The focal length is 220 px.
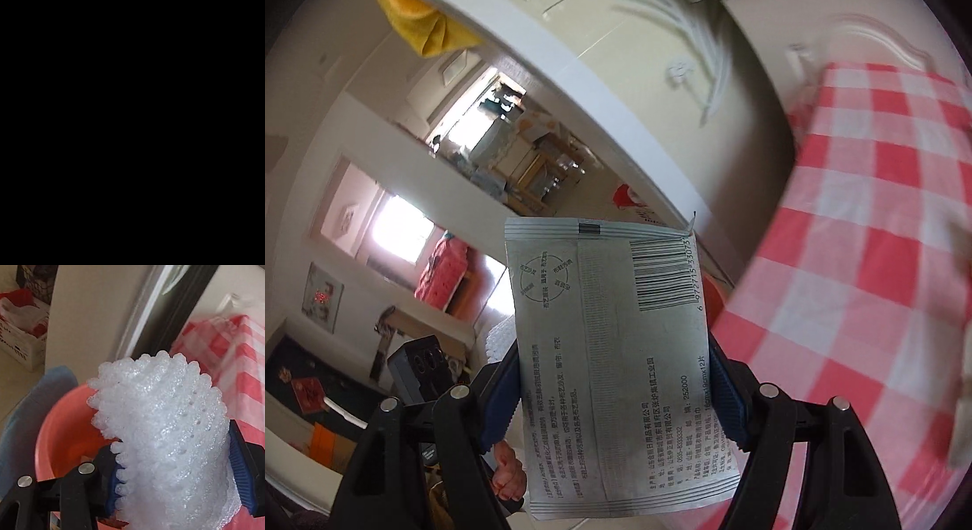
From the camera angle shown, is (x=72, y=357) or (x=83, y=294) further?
(x=72, y=357)

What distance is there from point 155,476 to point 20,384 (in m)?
0.913

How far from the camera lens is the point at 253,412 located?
0.869ft

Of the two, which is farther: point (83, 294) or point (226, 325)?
point (226, 325)

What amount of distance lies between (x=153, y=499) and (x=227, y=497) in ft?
0.128

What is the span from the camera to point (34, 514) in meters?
0.063

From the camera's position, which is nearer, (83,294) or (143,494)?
(143,494)

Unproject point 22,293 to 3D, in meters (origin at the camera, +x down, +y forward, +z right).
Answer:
(-0.489, 0.922, -0.595)

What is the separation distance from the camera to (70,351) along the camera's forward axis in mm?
504

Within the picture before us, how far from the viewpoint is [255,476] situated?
6.9 cm

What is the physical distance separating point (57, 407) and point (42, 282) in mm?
931

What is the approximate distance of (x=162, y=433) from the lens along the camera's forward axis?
0.088m

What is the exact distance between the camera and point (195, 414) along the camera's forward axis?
0.097m

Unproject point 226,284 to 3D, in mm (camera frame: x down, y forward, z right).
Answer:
(-313, 501, 249)

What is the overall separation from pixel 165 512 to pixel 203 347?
23.21 inches

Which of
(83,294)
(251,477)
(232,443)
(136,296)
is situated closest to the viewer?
(251,477)

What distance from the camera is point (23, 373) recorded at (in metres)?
0.882

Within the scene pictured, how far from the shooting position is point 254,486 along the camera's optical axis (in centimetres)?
6.6

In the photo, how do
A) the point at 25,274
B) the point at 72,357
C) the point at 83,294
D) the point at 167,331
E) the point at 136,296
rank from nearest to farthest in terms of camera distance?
the point at 136,296 < the point at 83,294 < the point at 72,357 < the point at 167,331 < the point at 25,274

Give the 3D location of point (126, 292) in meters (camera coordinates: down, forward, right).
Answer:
(-0.168, 0.327, -0.017)

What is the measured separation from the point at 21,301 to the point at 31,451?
3.074 ft

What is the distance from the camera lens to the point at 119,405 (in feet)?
0.304

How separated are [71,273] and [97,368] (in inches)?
8.40
